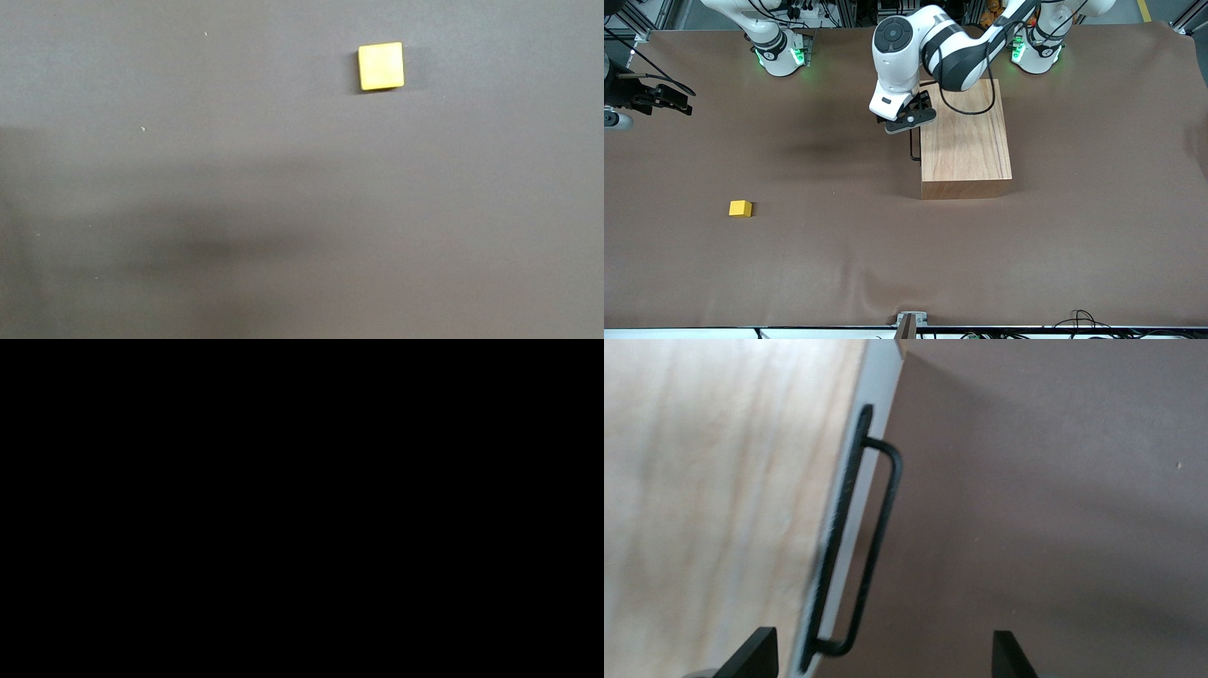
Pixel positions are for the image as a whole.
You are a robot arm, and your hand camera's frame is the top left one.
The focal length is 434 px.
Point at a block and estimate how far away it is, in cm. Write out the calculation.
Location: (381, 65)
Opposite edges: (378, 43), (383, 90)
Size in pixels = √((383 - 378)² + (90 - 43)²) = 47 px
Physical size ≈ 5.4 cm
Distance from the camera = focal length · physical size / size in pixels = 434 · 5.4 / 47 = 49.9 cm
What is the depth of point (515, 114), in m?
0.559
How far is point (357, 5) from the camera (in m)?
0.528
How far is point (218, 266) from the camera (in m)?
0.628
